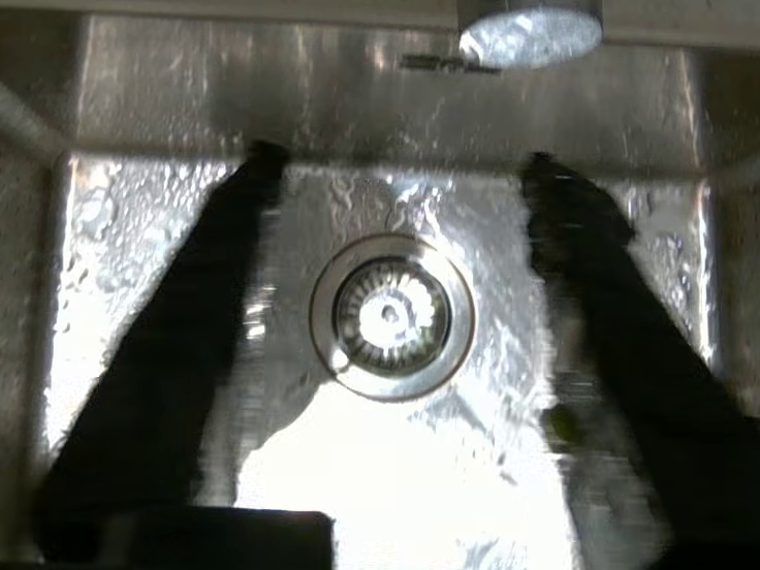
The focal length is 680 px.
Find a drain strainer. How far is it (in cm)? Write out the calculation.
Position in the image: (392, 301)
Opposite edges: (391, 235), (391, 399)
Span in the image = 399 - 235 = 164 px
Physical span: about 11.2 cm
Depth = focal length * physical span / span in the image = 680 * 11.2 / 164 = 46.4 cm
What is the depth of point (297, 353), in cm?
46.5
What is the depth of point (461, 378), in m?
0.468
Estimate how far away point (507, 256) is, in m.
0.477
